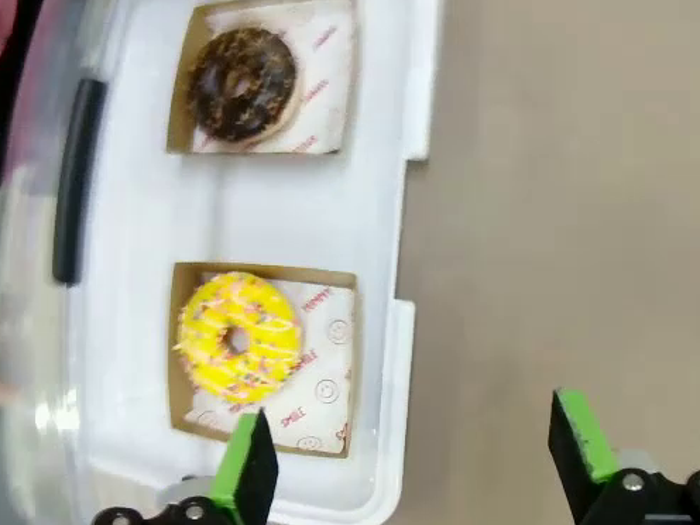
The actual distance between the cardboard box at (326, 400) and the chocolate nut donut at (242, 86) is close to 24 cm.
The width across the yellow donut at (234, 301) works out to 9 cm.
